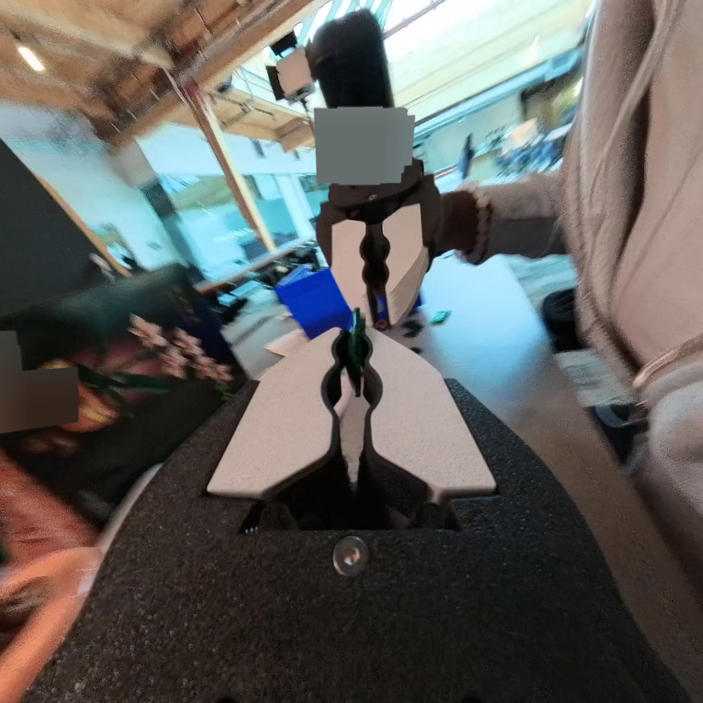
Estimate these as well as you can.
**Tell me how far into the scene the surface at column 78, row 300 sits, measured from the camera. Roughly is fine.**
11 inches

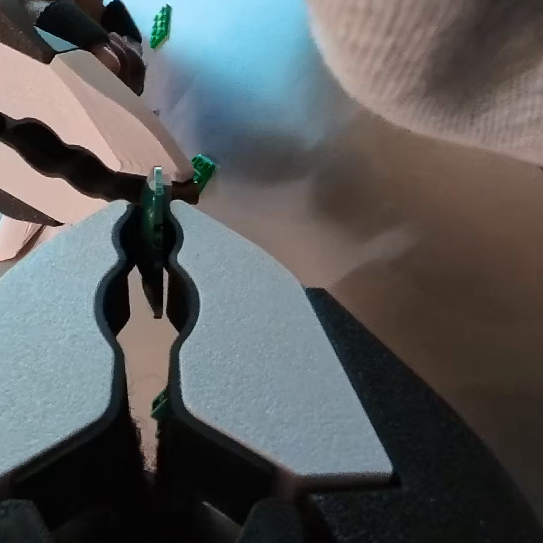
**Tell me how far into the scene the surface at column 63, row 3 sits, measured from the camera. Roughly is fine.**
6 inches

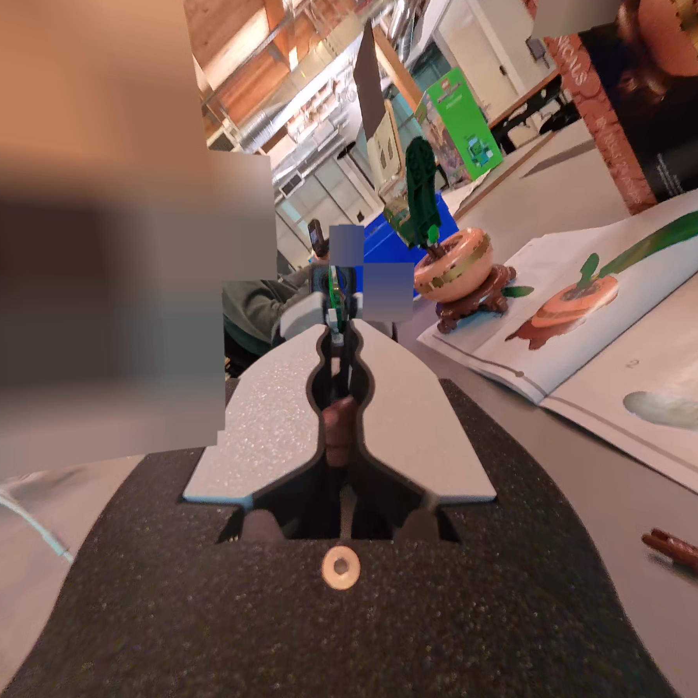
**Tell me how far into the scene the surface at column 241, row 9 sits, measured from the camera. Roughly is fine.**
133 inches

